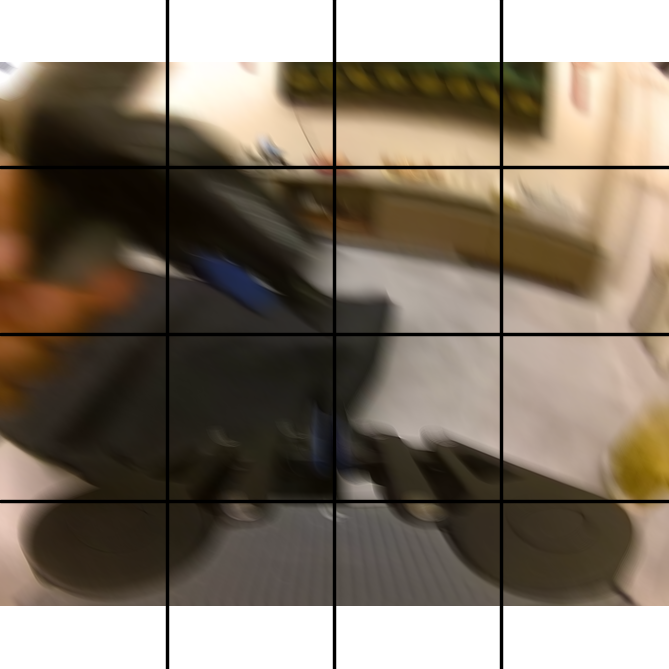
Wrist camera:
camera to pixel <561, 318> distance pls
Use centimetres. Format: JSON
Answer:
{"value_cm": 42.2}
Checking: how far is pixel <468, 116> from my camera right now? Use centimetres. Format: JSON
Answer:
{"value_cm": 118.5}
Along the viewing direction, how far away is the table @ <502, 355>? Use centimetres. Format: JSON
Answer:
{"value_cm": 34.3}
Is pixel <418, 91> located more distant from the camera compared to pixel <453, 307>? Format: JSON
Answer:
{"value": true}
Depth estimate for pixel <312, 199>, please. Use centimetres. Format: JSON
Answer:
{"value_cm": 166.6}
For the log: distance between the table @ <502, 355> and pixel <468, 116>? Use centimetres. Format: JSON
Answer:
{"value_cm": 152.2}
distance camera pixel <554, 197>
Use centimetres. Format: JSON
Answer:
{"value_cm": 124.5}
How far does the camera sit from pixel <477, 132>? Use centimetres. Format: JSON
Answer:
{"value_cm": 122.7}
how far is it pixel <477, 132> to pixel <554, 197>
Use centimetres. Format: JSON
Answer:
{"value_cm": 54.2}
